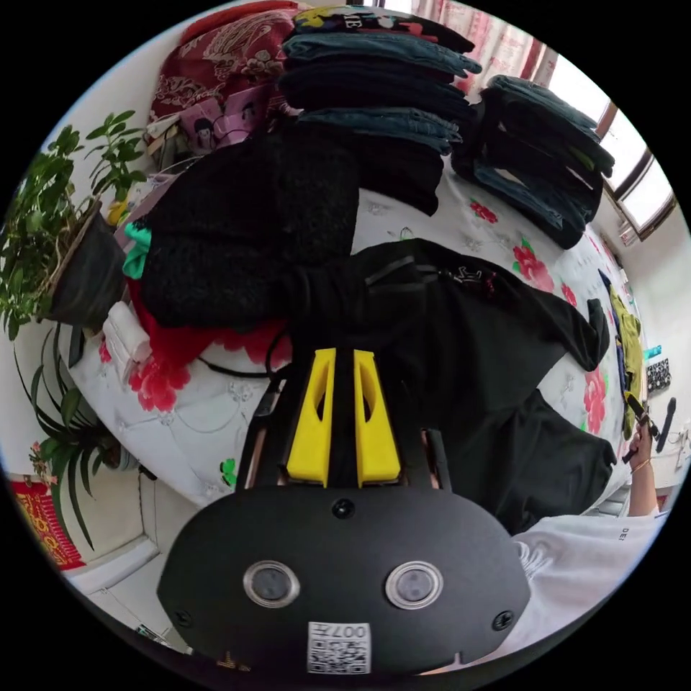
**What's the range from the camera to pixel (228, 237)? Answer in millimeters.**
Somewhere near 168 millimetres.

**The flowered bed at (194, 410) — depth? Answer in millimeters.**
Roughly 216 millimetres from the viewpoint.

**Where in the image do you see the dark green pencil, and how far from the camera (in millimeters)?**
No dark green pencil in view, so I can't say.

